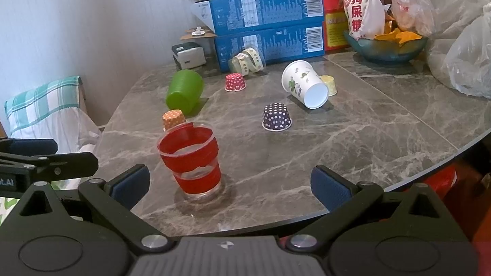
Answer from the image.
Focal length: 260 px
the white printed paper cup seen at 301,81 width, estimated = 2.2 inches
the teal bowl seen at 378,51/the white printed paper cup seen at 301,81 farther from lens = the teal bowl
